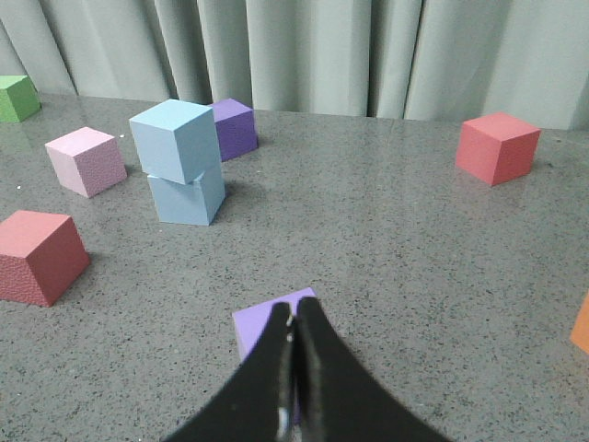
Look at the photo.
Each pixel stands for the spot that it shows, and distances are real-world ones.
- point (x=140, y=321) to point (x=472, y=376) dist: 10.8in
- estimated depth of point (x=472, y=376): 13.3in
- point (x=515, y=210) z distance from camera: 19.7in
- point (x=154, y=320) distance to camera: 15.7in
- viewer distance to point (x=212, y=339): 14.9in
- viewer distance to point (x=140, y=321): 15.7in
